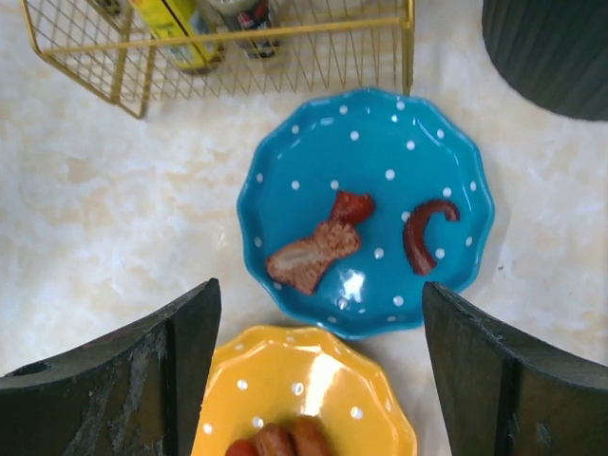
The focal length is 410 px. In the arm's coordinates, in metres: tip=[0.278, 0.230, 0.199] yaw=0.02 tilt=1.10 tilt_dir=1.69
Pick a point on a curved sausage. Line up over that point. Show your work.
Curved sausage: pixel (414, 231)
Spot straight below the gripper: (367, 306)
Error right in the image ≈ 0.038 m
Error up in the image ≈ 0.054 m
Image right, in the arm's axes = (cos(yaw), sin(yaw)) = (cos(0.02), sin(0.02)) = (1.000, 0.020)
Image up, in the arm's axes = (-sin(yaw), cos(yaw)) = (-0.020, 1.000)
Move = error right * image right + error up * image up = 0.038 * (1.000, 0.020) + 0.054 * (-0.020, 1.000) = (0.037, 0.055) m
Target = tip + move = (0.278, 0.230) + (0.037, 0.055) = (0.315, 0.285) m
Length of the move = sqrt(0.037^2 + 0.055^2) = 0.066 m
Lined up before the move (within 0.02 m)? 0.066 >= 0.02, so no
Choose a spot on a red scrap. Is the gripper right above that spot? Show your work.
Red scrap: pixel (351, 203)
Spot straight below the gripper: (367, 306)
Error right in the image ≈ -0.008 m
Error up in the image ≈ 0.076 m
Image right, in the arm's axes = (cos(yaw), sin(yaw)) = (cos(0.02), sin(0.02)) = (1.000, 0.020)
Image up, in the arm's axes = (-sin(yaw), cos(yaw)) = (-0.020, 1.000)
Move = error right * image right + error up * image up = -0.008 * (1.000, 0.020) + 0.076 * (-0.020, 1.000) = (-0.010, 0.076) m
Target = tip + move = (0.278, 0.230) + (-0.010, 0.076) = (0.268, 0.306) m
Length of the move = sqrt((-0.010)^2 + 0.076^2) = 0.077 m
Lined up (within 0.02 m)? 0.077 >= 0.02, so no
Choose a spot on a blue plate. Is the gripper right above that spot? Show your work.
Blue plate: pixel (375, 142)
Spot straight below the gripper: (367, 306)
Error right in the image ≈ 0.009 m
Error up in the image ≈ 0.133 m
Image right, in the arm's axes = (cos(yaw), sin(yaw)) = (cos(0.02), sin(0.02)) = (1.000, 0.020)
Image up, in the arm's axes = (-sin(yaw), cos(yaw)) = (-0.020, 1.000)
Move = error right * image right + error up * image up = 0.009 * (1.000, 0.020) + 0.133 * (-0.020, 1.000) = (0.006, 0.133) m
Target = tip + move = (0.278, 0.230) + (0.006, 0.133) = (0.284, 0.363) m
Length of the move = sqrt(0.006^2 + 0.133^2) = 0.133 m
Lined up (within 0.02 m)? 0.133 >= 0.02, so no
